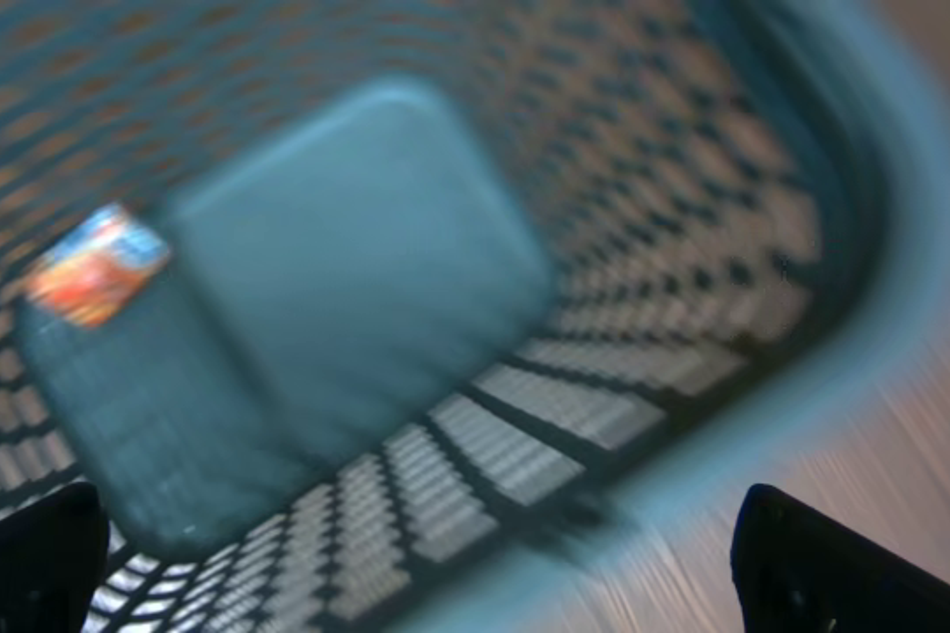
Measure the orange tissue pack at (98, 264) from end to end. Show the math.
Actual span ≈ 7.8 cm
Edges: (53, 310), (140, 223)
Apparent span = √((140 − 53)² + (310 − 223)²) = 123 px
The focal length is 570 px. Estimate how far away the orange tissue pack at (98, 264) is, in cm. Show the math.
Distance = focal length × actual span / apparent span = 570 × 7.8 / 123 = 36.1 cm
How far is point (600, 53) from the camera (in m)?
0.261
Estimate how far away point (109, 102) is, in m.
0.296
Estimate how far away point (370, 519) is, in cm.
27.3
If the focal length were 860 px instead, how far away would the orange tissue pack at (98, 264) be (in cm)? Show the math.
Distance = focal length × actual span / apparent span = 860 × 7.8 / 123 = 54.5 cm
